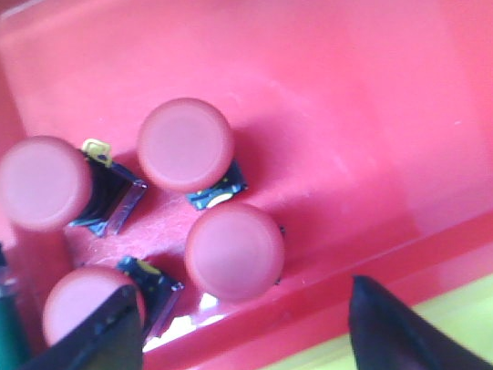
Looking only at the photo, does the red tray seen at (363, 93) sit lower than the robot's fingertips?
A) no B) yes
A) no
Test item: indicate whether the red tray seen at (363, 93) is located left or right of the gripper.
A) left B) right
B) right
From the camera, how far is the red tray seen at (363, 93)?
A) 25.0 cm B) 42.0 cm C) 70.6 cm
A) 25.0 cm
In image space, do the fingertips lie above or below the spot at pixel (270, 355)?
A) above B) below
A) above
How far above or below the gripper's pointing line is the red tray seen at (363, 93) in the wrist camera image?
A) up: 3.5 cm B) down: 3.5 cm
A) up: 3.5 cm
